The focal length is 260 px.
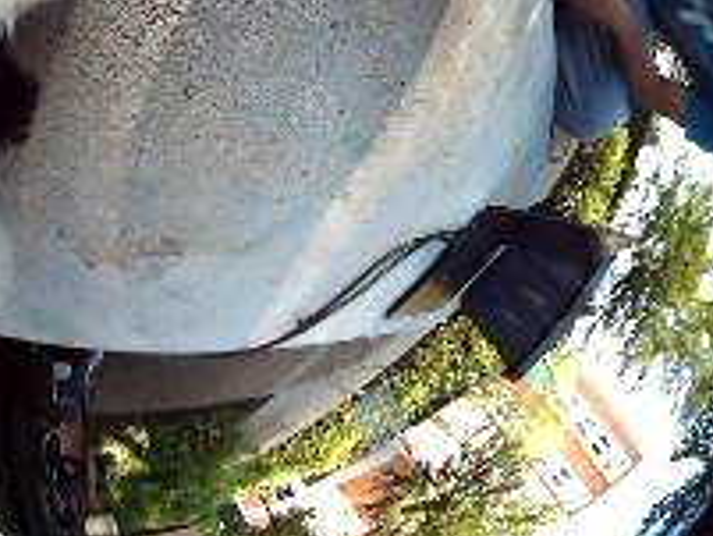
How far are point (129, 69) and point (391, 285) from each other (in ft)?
1.231

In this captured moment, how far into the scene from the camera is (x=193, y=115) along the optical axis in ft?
0.287

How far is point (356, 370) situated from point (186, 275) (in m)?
3.211

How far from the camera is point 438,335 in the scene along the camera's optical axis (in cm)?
430.1

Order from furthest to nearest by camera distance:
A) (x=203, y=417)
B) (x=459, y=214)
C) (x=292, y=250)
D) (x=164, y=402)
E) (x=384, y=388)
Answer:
(x=384, y=388)
(x=203, y=417)
(x=164, y=402)
(x=459, y=214)
(x=292, y=250)

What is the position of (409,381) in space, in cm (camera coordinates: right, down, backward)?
(92.2, 189.5, -444.4)

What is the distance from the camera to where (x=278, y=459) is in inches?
172.70

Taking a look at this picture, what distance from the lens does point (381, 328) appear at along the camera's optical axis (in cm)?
54.3

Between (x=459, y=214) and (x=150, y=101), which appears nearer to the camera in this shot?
(x=150, y=101)

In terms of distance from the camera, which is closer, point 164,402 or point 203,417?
point 164,402

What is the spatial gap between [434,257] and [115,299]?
0.404 meters

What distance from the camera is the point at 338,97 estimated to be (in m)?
0.127

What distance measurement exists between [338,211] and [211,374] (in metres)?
1.466

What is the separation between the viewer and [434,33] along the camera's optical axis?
13.3 centimetres

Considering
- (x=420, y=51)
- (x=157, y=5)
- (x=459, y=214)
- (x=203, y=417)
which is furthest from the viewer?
(x=203, y=417)

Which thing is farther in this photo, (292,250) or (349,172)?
(292,250)

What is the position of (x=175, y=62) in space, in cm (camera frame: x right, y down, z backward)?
(-6.7, -7.8, -6.7)

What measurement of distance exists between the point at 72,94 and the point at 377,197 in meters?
0.207

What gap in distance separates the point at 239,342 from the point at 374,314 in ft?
0.761

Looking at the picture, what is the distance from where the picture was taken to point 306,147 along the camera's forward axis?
0.139 meters

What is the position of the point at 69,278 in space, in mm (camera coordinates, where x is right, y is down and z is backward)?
(-159, 16, -97)

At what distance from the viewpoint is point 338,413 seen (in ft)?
14.766

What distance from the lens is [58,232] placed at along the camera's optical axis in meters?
0.078
